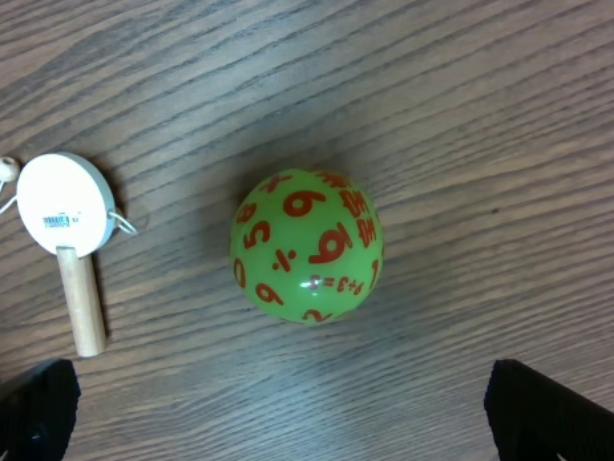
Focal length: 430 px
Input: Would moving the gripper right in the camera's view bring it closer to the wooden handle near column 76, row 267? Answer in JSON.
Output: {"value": "no"}
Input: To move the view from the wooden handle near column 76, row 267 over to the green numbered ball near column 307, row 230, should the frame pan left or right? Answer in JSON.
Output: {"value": "right"}
